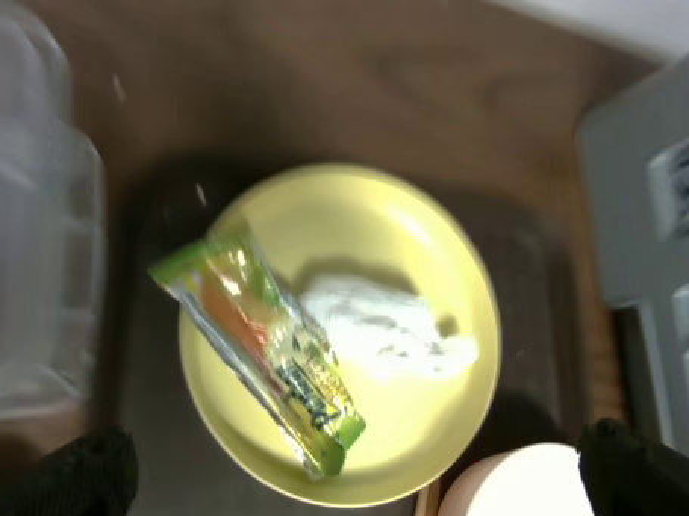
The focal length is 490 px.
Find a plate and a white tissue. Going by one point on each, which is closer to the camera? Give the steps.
Plate: pixel (339, 220), depth ~ 29.3 cm
White tissue: pixel (376, 318), depth ~ 26.4 cm
Comparison: 26.4 < 29.3
Closer to the camera: white tissue
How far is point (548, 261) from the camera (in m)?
0.357
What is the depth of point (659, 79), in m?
0.348
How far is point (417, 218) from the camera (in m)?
0.302
